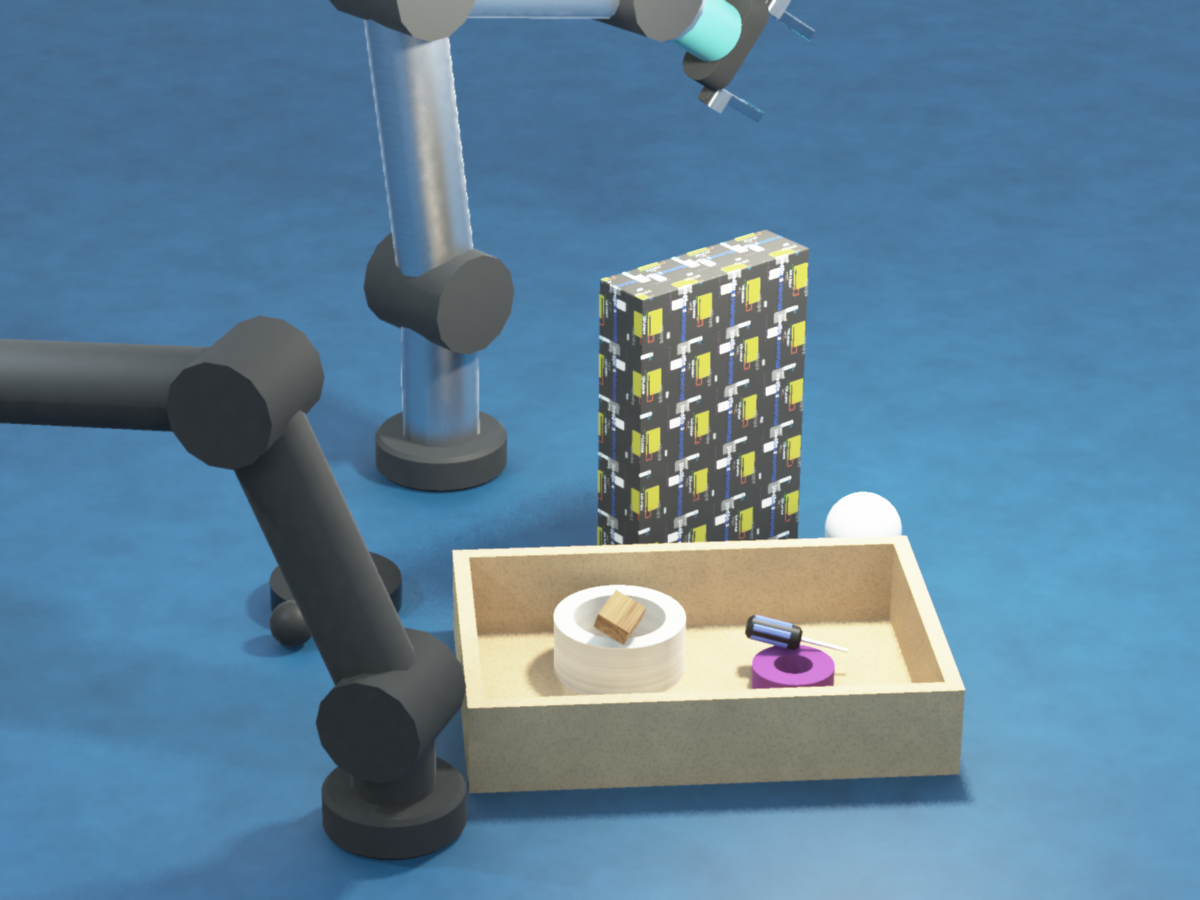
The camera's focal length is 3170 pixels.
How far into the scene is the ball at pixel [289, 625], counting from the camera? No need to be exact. approx. 9 ft
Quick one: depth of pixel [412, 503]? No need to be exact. approx. 9 ft
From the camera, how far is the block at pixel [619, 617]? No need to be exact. approx. 8 ft
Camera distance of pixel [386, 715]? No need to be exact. approx. 8 ft
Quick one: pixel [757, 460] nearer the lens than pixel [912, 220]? yes
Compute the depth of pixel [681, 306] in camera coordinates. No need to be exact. approx. 9 ft
